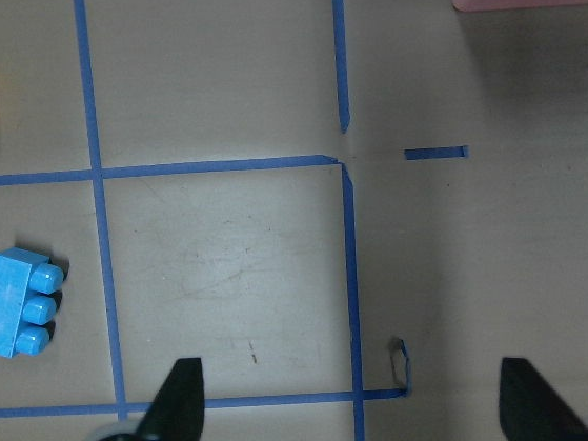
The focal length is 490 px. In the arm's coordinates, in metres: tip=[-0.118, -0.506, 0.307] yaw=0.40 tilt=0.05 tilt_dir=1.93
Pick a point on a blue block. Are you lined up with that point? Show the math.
Blue block: pixel (14, 314)
Where the gripper would land: (332, 229)
Gap right in the picture ≈ -0.299 m
Gap up in the picture ≈ -0.068 m
Picture right, in the arm's axes = (cos(yaw), sin(yaw)) = (cos(0.40), sin(0.40)) = (0.921, 0.389)
Picture up, in the arm's axes = (-sin(yaw), cos(yaw)) = (-0.389, 0.921)
Move = gap right × picture right + gap up × picture up = -0.299 × (0.921, 0.389) + (-0.068) × (-0.389, 0.921) = (-0.249, -0.179) m
Target = tip + move = (-0.118, -0.506) + (-0.249, -0.179) = (-0.367, -0.685) m
Length of the move = √((-0.249)² + (-0.179)²) = 0.307 m
Lined up (within 0.02 m)? 0.307 ≥ 0.02, so no
